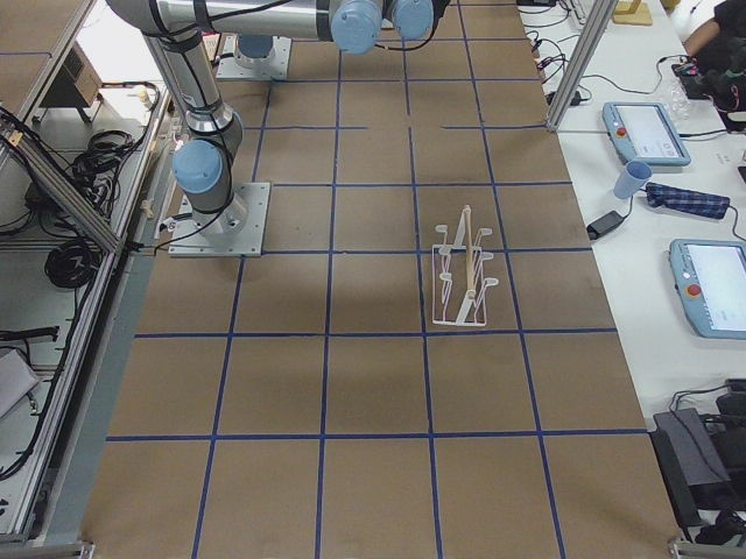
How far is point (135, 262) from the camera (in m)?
2.11
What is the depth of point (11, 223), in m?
2.05
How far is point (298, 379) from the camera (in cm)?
101.0
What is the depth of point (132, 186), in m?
2.16
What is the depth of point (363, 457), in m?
0.93
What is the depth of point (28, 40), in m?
1.63
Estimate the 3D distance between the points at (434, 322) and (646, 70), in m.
1.43
